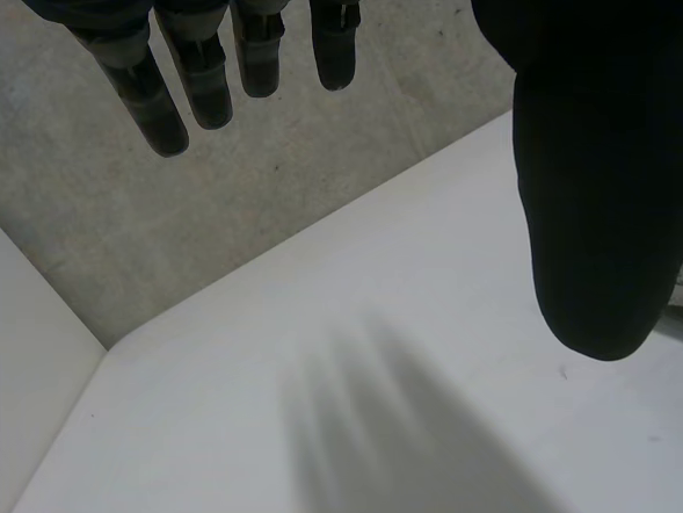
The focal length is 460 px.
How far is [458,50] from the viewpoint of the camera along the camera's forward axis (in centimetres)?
68.0

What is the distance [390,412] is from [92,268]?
0.566m

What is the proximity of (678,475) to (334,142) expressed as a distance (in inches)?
23.47

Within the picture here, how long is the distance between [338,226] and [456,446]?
0.439 metres

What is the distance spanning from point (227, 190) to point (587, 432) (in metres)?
0.579

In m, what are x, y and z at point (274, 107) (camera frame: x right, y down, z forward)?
(-0.095, -0.211, 0.648)

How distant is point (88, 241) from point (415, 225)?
465mm

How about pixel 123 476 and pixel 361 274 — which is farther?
pixel 361 274

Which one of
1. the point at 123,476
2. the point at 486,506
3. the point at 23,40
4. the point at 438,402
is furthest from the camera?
the point at 23,40

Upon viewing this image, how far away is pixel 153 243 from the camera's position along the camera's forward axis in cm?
66.5

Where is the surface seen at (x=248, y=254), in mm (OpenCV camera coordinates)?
(-141, -3, 696)

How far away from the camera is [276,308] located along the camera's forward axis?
0.472 meters

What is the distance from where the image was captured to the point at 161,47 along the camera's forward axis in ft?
1.965

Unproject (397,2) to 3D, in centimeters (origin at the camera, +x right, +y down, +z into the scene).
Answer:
(7.9, -35.9, 64.5)

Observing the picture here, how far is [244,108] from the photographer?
0.641m

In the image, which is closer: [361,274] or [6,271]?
[361,274]

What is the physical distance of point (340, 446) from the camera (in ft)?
0.800

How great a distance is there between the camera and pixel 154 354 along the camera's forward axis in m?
0.540

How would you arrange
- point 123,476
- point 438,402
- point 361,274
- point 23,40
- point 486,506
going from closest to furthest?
point 486,506 < point 438,402 < point 123,476 < point 361,274 < point 23,40

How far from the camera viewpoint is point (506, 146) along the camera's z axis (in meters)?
0.570

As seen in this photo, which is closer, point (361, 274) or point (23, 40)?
point (361, 274)

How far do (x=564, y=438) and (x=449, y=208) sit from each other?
0.321 metres

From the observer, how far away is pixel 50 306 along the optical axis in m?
0.611
